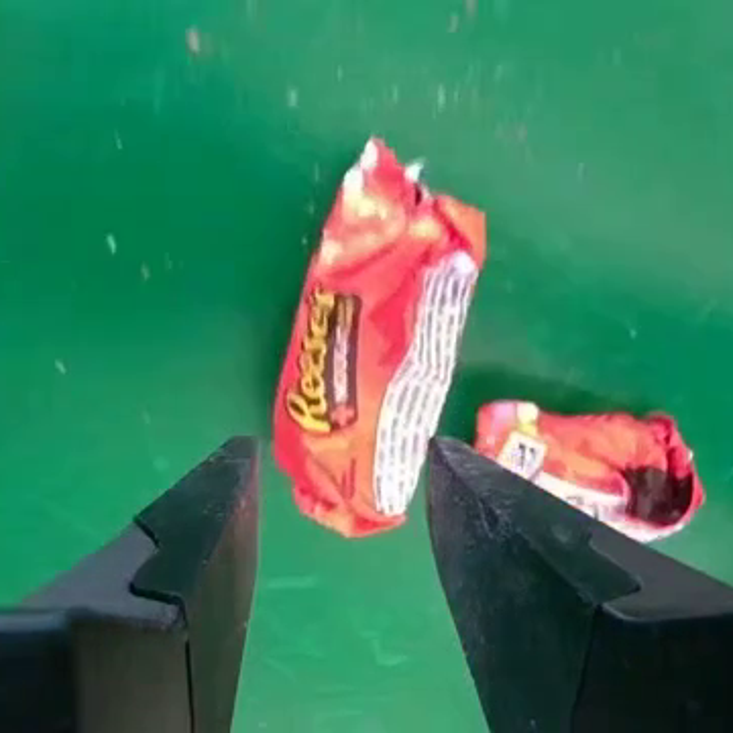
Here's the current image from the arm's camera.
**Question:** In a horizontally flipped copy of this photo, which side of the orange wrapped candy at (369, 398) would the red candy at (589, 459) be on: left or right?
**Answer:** left

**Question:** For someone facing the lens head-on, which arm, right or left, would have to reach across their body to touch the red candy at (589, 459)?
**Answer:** right

